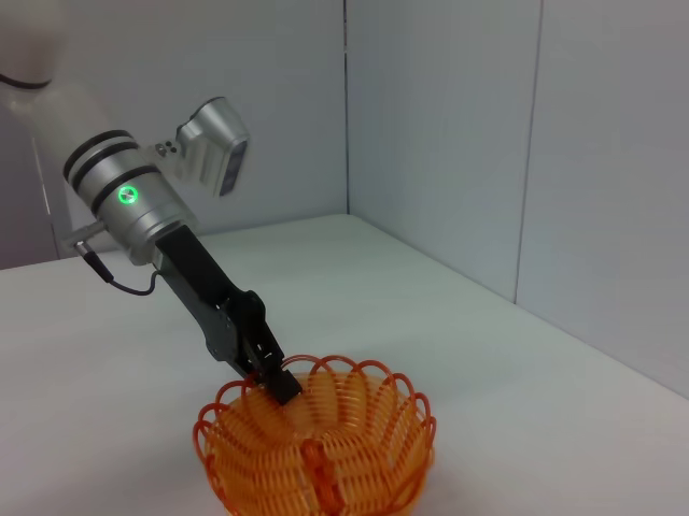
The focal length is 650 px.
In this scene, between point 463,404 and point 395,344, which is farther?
point 395,344

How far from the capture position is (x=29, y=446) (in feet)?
1.557

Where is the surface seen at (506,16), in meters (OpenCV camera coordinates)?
(0.140, -0.220, 0.593)

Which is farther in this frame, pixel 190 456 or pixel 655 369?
pixel 655 369

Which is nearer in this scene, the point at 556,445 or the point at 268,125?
the point at 556,445

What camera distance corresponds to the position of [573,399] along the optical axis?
1.682 feet

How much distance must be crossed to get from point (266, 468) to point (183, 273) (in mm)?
133

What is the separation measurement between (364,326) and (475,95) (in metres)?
0.256

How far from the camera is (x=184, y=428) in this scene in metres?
0.491

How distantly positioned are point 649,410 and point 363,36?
56.0 centimetres

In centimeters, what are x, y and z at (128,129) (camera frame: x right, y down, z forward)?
(-27.3, -16.0, 80.6)

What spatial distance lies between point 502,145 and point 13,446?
48.7 cm

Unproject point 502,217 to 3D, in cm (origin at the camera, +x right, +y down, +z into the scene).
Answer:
(15.2, -4.2, 65.7)

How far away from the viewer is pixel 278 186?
0.916m

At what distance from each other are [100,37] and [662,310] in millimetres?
655

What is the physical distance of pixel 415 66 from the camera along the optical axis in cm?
73.9

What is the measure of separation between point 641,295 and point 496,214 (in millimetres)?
179

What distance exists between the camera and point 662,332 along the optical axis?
0.512 meters

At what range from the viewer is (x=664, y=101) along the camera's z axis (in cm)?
46.6

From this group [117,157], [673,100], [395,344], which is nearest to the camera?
[117,157]

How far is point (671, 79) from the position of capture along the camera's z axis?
0.457 metres

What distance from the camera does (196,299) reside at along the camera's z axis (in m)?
0.404

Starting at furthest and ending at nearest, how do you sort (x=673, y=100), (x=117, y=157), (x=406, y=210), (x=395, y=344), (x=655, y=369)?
(x=406, y=210) > (x=395, y=344) > (x=655, y=369) > (x=673, y=100) > (x=117, y=157)
